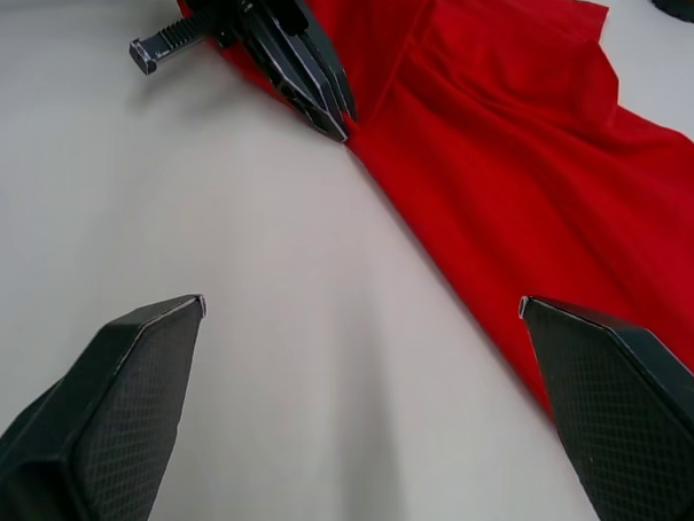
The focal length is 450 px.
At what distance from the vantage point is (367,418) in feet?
0.486

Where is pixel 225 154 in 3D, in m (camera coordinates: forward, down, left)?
(0.204, -0.048, 0.055)

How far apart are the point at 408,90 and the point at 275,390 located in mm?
186

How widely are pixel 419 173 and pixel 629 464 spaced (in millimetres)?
172

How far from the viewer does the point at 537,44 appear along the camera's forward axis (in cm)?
29.3

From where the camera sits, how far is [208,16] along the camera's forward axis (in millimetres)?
219

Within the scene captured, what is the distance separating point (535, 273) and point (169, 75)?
0.666ft

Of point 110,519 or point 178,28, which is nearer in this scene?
point 110,519

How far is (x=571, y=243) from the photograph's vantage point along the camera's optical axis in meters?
0.215

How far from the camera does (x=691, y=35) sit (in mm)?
363

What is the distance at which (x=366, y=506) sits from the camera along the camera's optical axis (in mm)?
133

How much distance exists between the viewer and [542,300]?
9.9 centimetres

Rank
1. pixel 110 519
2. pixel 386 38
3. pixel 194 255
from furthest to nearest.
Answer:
pixel 386 38 > pixel 194 255 > pixel 110 519

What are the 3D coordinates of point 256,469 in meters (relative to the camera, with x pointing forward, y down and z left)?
(0.131, 0.062, 0.027)

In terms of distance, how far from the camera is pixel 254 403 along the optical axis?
14.3 centimetres

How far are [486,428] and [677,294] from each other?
0.393 ft

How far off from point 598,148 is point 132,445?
280 millimetres

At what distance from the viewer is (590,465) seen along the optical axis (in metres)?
0.076

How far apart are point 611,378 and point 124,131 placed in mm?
210

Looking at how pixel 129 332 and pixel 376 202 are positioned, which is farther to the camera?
pixel 376 202

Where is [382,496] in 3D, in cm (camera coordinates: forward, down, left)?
(13.5, 7.2, -1.1)

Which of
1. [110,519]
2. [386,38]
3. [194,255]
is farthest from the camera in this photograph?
[386,38]

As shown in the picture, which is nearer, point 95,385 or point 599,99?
point 95,385
